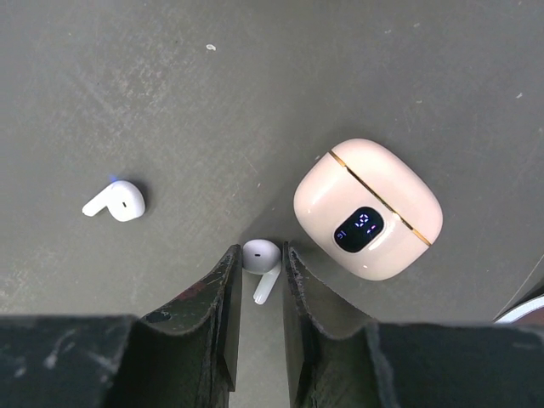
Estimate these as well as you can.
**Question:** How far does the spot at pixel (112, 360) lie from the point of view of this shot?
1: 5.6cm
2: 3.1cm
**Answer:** 2

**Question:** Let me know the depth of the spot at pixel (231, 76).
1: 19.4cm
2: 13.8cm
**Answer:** 2

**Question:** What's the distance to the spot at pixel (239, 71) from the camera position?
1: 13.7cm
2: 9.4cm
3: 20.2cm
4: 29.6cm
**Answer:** 1

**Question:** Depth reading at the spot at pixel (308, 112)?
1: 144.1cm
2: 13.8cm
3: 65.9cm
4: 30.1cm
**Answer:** 2

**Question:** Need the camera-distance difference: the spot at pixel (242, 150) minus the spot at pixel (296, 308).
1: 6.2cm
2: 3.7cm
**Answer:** 1

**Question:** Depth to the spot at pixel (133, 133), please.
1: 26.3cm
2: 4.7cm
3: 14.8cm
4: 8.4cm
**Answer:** 3

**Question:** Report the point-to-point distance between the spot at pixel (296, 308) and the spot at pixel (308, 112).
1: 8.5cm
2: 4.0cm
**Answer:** 1

